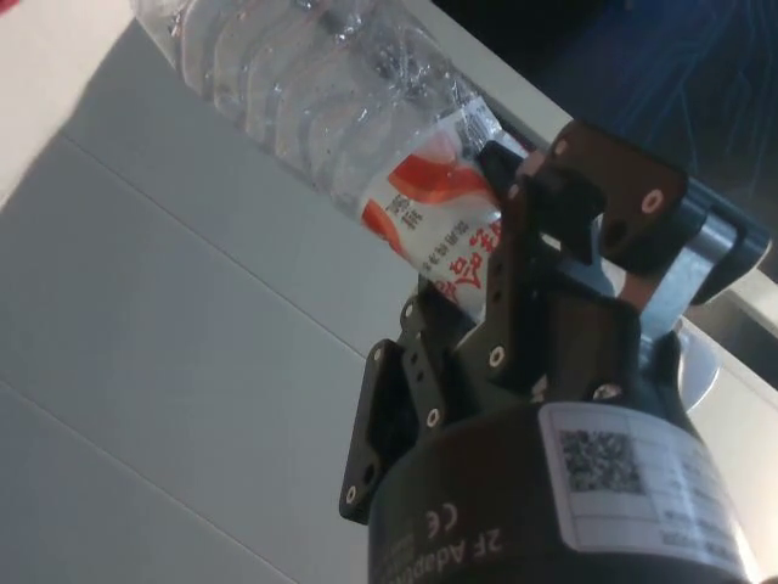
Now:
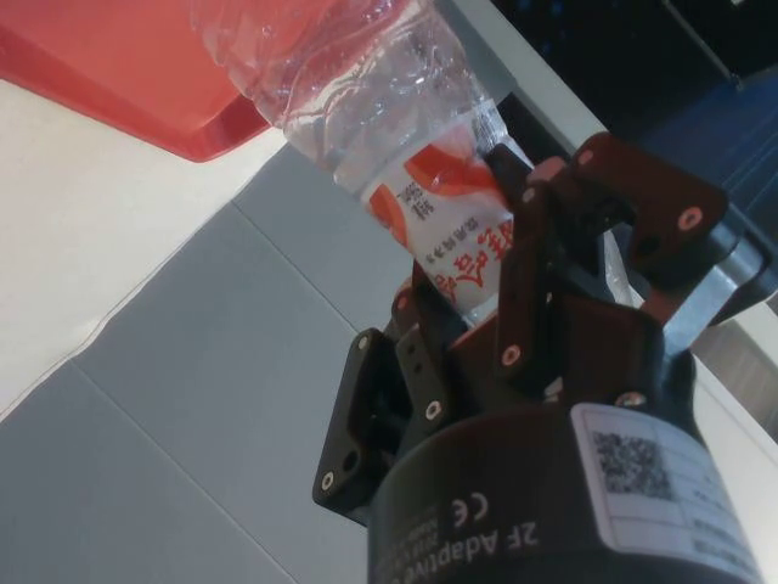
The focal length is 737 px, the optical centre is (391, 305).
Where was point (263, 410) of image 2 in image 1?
[188, 384]
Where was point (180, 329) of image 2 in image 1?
[87, 314]
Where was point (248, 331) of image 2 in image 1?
[158, 306]
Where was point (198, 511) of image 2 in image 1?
[139, 498]
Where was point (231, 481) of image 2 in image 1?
[167, 461]
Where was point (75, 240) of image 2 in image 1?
out of view
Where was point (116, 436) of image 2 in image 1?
[39, 435]
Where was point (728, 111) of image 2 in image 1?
[624, 31]
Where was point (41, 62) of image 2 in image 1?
out of view
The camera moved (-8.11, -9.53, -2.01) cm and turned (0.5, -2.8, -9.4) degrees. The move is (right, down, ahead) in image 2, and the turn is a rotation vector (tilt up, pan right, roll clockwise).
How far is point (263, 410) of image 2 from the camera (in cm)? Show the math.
In image 1: (188, 384)
Lens distortion: small
With the camera's turn undone = (188, 384) rotated by (-0.5, 2.8, 9.4) degrees = (215, 359)
Shift in y = 359 − 410 = -51 px
Pixels from centre = 359 − 305 = 54 px
Depth = (focal length × move down − pixels from centre × move ahead) / shift = (737 × (-9.53) − 54 × (-2.01)) / (-51) = (-7023.61 − (-108.54)) / (-51) = -6915.07 / (-51) = 135.6 cm
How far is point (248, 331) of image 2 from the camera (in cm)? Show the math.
In image 1: (158, 306)
Lens distortion: small
With the camera's turn undone = (158, 306) rotated by (-0.5, 2.8, 9.4) degrees = (199, 278)
Shift in y = 278 − 331 = -53 px
Pixels from centre = 278 − 305 = -27 px
Depth = (focal length × move down − pixels from centre × move ahead) / shift = (737 × (-9.53) − (-27) × (-2.01)) / (-53) = (-7023.61 − 54.27) / (-53) = -7077.88 / (-53) = 133.5 cm
